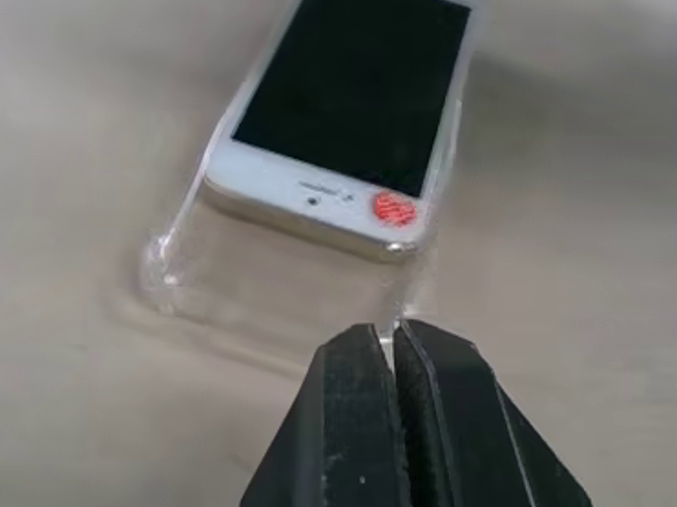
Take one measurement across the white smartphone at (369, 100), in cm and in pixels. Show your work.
Physical span: about 5.2 cm
Edge pixels: (258, 62), (453, 129)
Apparent span = sqrt((453 - 258)^2 + (129 - 62)^2) = 206 px
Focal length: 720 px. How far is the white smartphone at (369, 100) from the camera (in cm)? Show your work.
Depth = focal length * physical span / apparent span = 720 * 5.2 / 206 = 18.2 cm
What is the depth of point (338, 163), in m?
0.165
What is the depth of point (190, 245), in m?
0.152
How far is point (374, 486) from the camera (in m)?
0.063
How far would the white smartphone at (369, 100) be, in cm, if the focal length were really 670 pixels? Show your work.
Depth = focal length * physical span / apparent span = 670 * 5.2 / 206 = 16.9 cm
